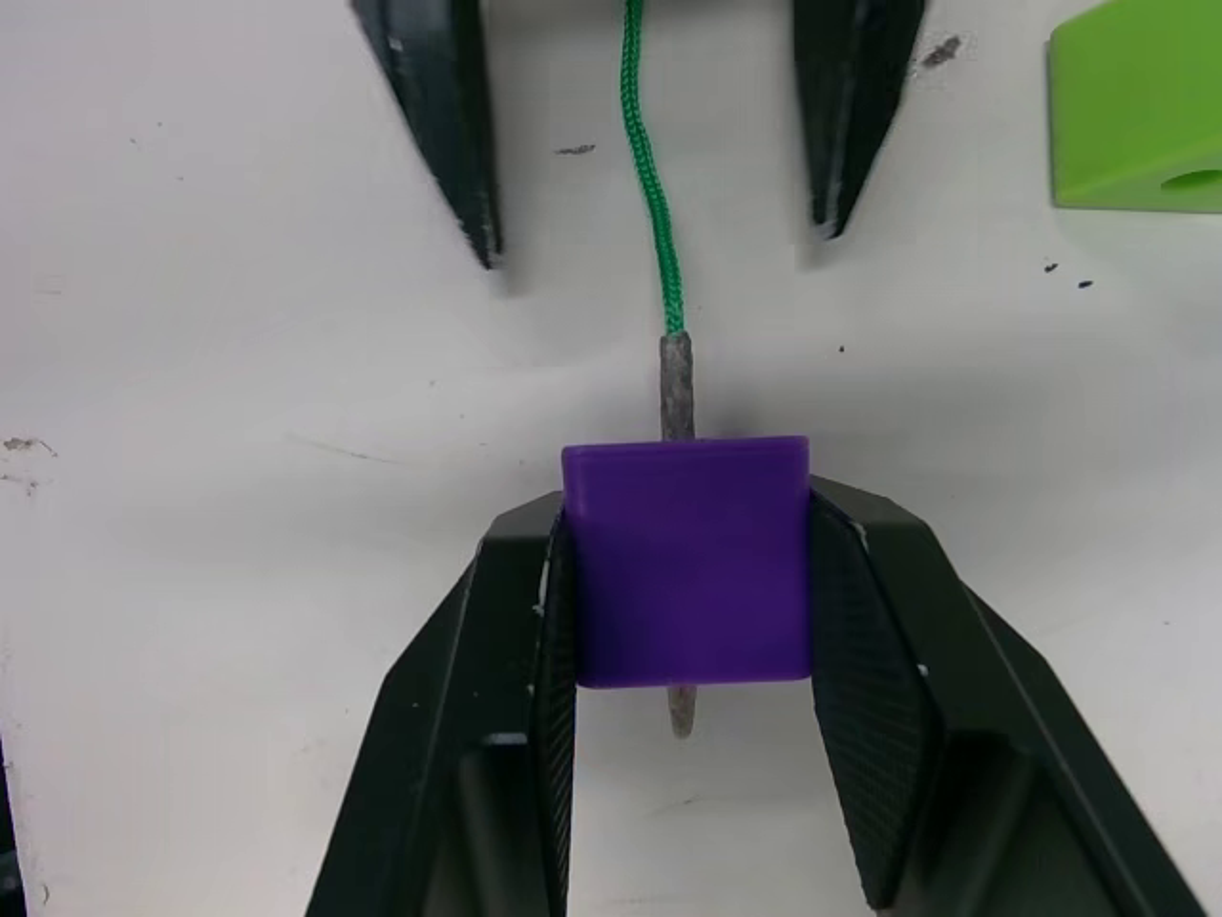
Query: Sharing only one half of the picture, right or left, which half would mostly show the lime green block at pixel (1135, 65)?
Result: Right
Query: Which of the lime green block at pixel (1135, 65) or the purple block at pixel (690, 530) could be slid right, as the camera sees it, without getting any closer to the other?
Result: The lime green block
